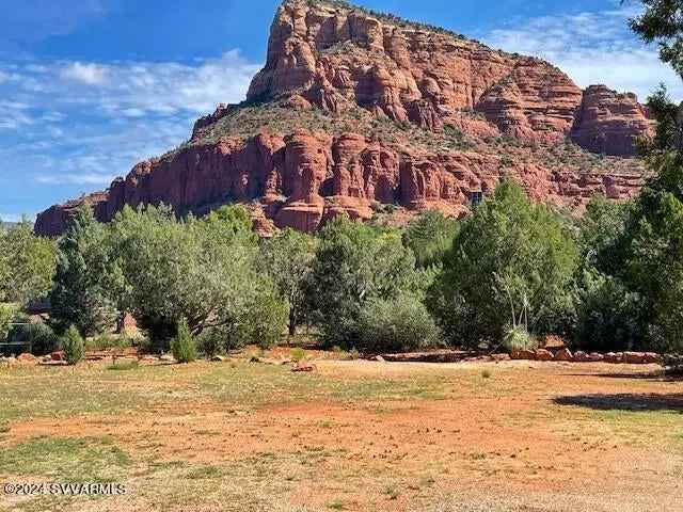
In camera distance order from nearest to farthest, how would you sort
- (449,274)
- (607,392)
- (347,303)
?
(607,392) < (449,274) < (347,303)

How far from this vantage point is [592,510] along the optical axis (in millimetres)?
8117

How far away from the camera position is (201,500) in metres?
8.78

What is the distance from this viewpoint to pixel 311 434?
1326cm

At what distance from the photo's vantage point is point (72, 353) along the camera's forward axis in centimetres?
3003

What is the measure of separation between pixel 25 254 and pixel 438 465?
41855mm

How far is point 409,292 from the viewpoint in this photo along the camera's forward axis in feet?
139

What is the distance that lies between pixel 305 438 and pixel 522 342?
22400mm

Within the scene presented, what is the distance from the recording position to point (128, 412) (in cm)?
1636

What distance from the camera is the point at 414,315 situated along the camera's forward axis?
3841 cm

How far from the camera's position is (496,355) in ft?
106

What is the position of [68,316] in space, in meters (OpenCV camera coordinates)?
(-16.47, 3.64, 44.47)

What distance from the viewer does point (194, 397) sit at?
19.2m

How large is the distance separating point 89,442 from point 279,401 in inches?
250

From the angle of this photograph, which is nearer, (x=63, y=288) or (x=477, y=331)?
(x=477, y=331)

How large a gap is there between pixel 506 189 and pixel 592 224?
21359mm

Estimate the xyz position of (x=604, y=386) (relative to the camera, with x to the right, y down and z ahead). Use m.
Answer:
(7.49, 3.72, 20.97)

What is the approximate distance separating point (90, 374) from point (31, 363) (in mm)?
7653

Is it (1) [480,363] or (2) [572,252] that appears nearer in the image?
(1) [480,363]

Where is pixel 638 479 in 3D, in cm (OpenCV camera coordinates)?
(386, 290, 955)

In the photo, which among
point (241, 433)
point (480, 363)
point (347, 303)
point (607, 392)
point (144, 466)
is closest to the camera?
point (144, 466)

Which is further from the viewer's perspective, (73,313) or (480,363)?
(73,313)

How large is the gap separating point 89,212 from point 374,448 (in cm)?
4365
